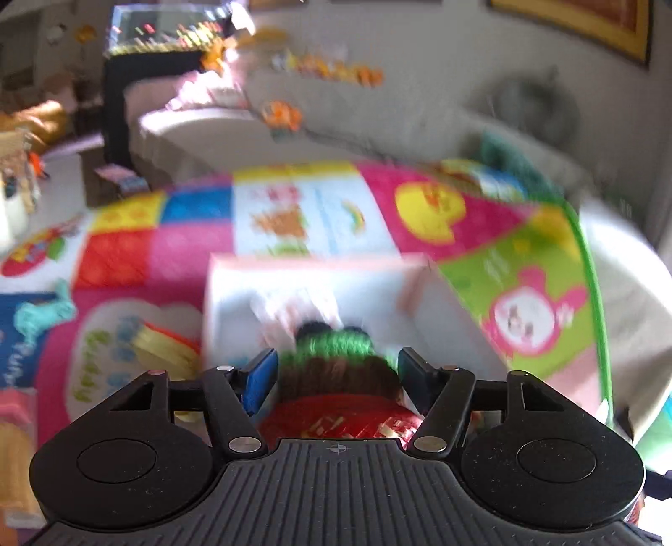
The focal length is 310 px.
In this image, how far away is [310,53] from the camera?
1.434m

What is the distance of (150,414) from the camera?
64 mm

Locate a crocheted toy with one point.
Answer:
[340,378]

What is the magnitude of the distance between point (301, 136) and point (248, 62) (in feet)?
2.541

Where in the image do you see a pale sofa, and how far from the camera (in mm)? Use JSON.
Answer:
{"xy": [189, 121], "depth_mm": 1207}

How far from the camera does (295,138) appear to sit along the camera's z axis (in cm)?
119.2

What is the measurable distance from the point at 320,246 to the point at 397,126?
34.83 inches

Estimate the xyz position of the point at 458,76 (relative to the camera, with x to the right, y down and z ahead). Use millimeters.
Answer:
(477, -799, 1004)

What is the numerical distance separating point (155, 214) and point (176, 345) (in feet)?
0.749

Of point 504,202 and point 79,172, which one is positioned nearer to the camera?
point 504,202

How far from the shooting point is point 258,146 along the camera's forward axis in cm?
103.5

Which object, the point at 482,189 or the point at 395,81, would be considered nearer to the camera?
the point at 482,189

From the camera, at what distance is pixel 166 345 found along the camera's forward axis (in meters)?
0.183

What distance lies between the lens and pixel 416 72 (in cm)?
111.2

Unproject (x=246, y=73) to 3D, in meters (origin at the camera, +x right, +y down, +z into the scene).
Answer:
(-0.536, -1.187, 1.505)

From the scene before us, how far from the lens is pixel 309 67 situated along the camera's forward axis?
4.378 feet

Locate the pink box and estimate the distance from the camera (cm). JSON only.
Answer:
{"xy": [441, 319], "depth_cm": 26.2}

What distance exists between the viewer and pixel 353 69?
1.215 m

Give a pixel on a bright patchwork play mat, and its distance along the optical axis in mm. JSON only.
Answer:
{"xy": [189, 251], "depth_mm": 308}

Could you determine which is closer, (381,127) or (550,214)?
(550,214)

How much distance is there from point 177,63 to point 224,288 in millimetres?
2191
